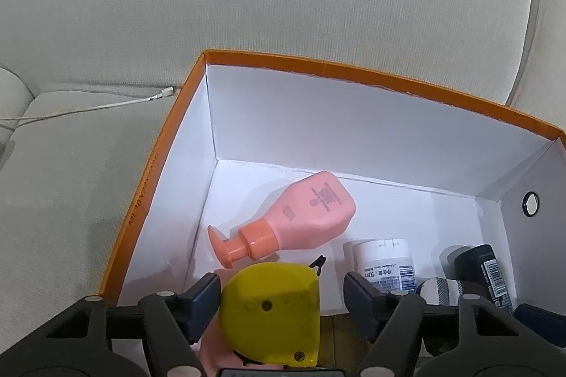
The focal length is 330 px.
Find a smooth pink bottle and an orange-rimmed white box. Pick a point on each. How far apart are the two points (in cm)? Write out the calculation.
Smooth pink bottle: pixel (313, 211), depth ≈ 22.0 cm
Orange-rimmed white box: pixel (438, 168), depth ≈ 25.9 cm
Gap across the image ≈ 11.9 cm
Depth gap = 25.9 - 22.0 = 3.9 cm
Straight-line distance = sqrt(gap across the image^2 + depth gap^2) = sqrt(11.9^2 + 3.9^2) = 12.5 cm
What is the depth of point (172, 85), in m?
0.378
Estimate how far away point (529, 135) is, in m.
0.202
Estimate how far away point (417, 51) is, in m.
0.338
